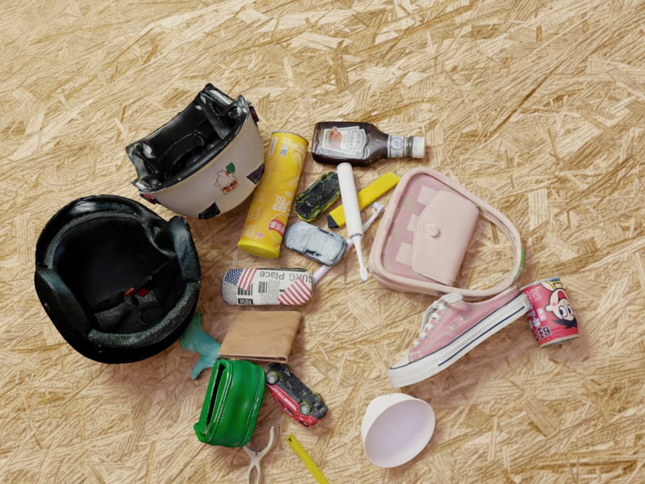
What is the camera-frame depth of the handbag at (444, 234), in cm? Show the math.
Opposite edges: (368, 258), (524, 258)
Physical size across the line of sight ≈ 25.0 cm
Size in the image = 524 - 368 = 156 px
Focal length ≈ 620 px
Distance = focal length * physical size / size in the image = 620 * 25.0 / 156 = 99.4 cm
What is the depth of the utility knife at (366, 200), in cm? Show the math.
Opposite edges: (327, 225), (397, 175)
Physical size across the line of sight ≈ 14.8 cm
Size in the image = sqrt((397 - 327)^2 + (225 - 175)^2) = 86 px
Distance = focal length * physical size / size in the image = 620 * 14.8 / 86 = 106.7 cm
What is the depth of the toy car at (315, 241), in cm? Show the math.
Opposite edges: (286, 229), (343, 255)
Physical size across the line of sight ≈ 10.4 cm
Size in the image = sqrt((343 - 286)^2 + (255 - 229)^2) = 63 px
Distance = focal length * physical size / size in the image = 620 * 10.4 / 63 = 102.3 cm
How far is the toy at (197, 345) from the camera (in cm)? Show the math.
Opposite edges: (199, 311), (192, 379)
Physical size across the line of sight ≈ 11.3 cm
Size in the image = sqrt((199 - 192)^2 + (379 - 311)^2) = 68 px
Distance = focal length * physical size / size in the image = 620 * 11.3 / 68 = 103.0 cm
